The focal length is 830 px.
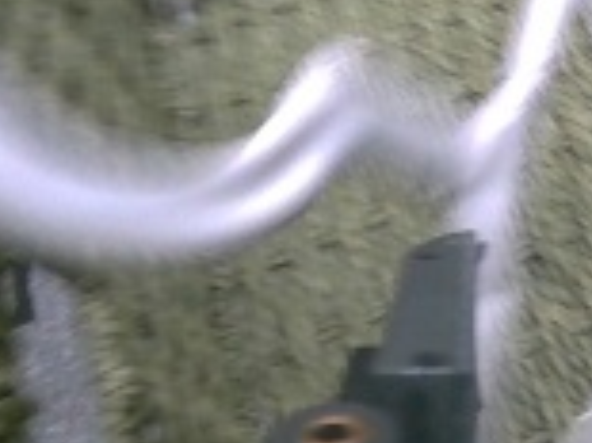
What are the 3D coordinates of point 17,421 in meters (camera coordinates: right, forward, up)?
(-0.033, 0.113, -0.025)

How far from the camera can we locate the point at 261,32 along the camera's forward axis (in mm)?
261

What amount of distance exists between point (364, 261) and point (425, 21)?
0.252ft

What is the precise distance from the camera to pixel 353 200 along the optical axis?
0.229 m

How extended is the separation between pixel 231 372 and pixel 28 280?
0.115m

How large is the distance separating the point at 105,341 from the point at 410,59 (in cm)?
12.9

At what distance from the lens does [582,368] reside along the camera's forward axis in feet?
0.625

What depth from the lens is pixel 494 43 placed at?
0.235 meters

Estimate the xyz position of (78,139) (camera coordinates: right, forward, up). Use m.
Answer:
(-0.041, 0.179, 0.016)

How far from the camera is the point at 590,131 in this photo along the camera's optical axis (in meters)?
0.215

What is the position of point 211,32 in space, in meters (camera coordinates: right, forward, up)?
(-0.024, 0.266, 0.057)

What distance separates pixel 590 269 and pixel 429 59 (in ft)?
0.261

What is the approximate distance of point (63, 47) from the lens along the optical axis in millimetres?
191

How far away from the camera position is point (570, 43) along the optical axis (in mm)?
229

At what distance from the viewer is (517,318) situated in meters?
0.200

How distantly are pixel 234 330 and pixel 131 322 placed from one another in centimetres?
5.9

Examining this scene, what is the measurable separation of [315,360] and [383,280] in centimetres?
2.7

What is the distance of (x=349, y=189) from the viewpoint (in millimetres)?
231
